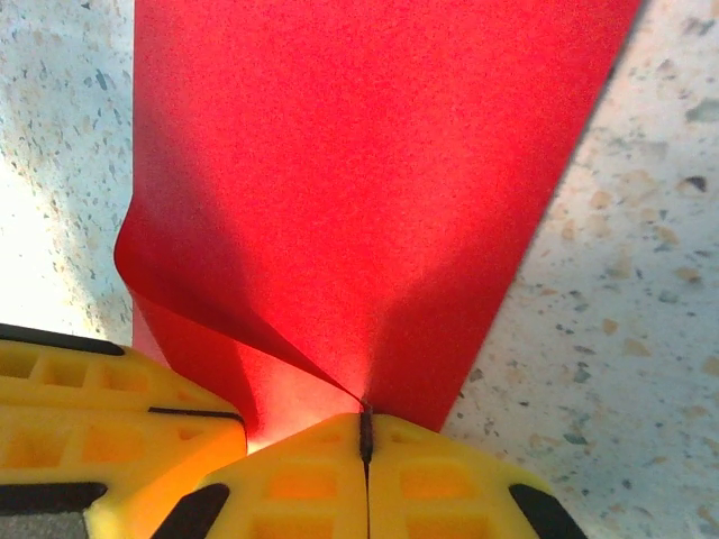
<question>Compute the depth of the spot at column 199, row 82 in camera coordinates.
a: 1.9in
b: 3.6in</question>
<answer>b</answer>
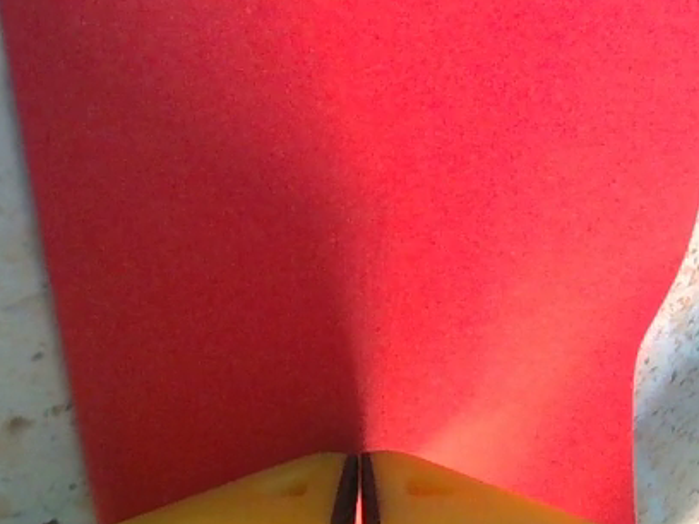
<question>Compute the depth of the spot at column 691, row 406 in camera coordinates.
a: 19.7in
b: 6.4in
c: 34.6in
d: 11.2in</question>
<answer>b</answer>
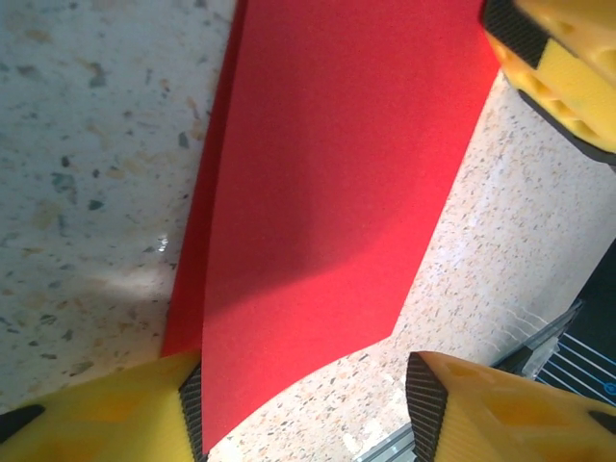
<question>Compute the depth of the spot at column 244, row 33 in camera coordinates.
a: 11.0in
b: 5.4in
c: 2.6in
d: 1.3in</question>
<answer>c</answer>
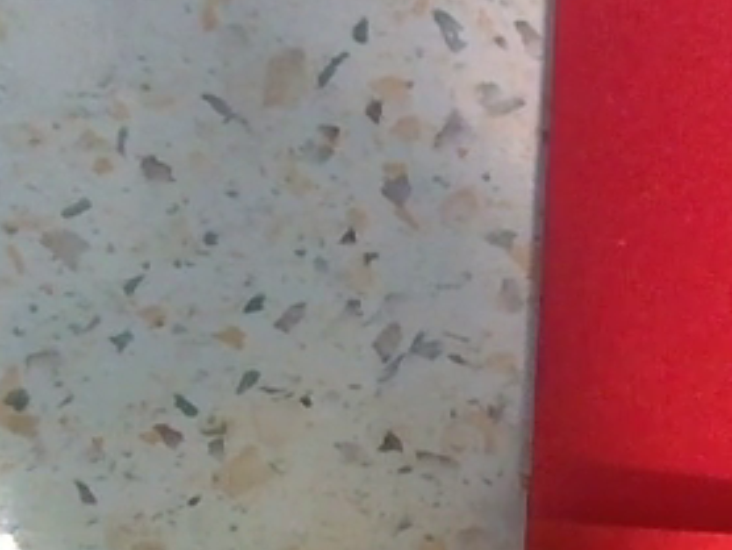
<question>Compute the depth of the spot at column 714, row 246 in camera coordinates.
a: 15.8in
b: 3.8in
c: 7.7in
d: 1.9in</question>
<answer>b</answer>
